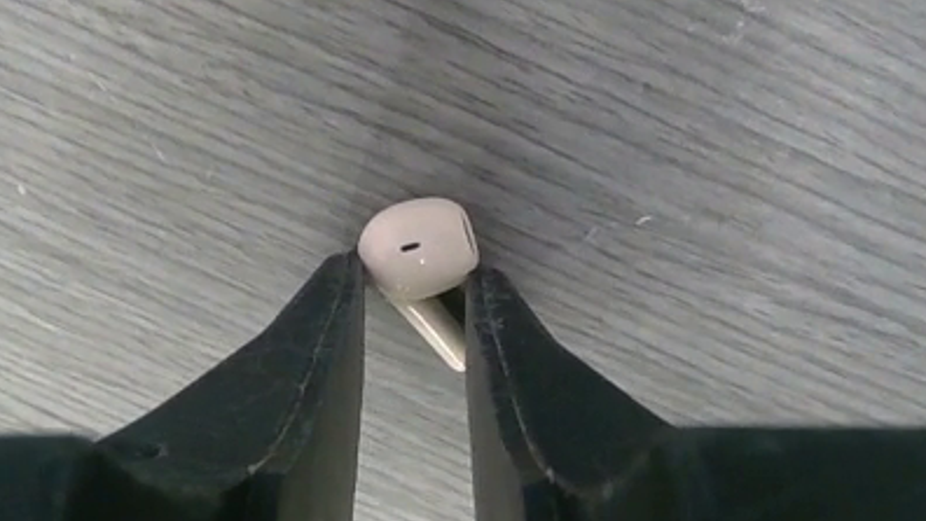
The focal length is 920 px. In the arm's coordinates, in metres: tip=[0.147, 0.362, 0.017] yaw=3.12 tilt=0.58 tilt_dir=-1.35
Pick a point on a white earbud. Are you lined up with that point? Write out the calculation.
White earbud: pixel (417, 248)
Going straight down, the gripper lands at: (412, 293)
Offset right in the image ~ 0.002 m
Offset up in the image ~ 0.009 m
Image right, in the arm's axes = (cos(yaw), sin(yaw)) = (cos(3.12), sin(3.12)) = (-1.000, 0.022)
Image up, in the arm's axes = (-sin(yaw), cos(yaw)) = (-0.022, -1.000)
Move = offset right * image right + offset up * image up = 0.002 * (-1.000, 0.022) + 0.009 * (-0.022, -1.000) = (-0.002, -0.009) m
Goal = tip + move = (0.147, 0.362) + (-0.002, -0.009) = (0.145, 0.353) m
Length of the move = sqrt((-0.002)**2 + (-0.009)**2) = 0.009 m
Lined up (within 0.02 m)? 0.009 < 0.02, so yes
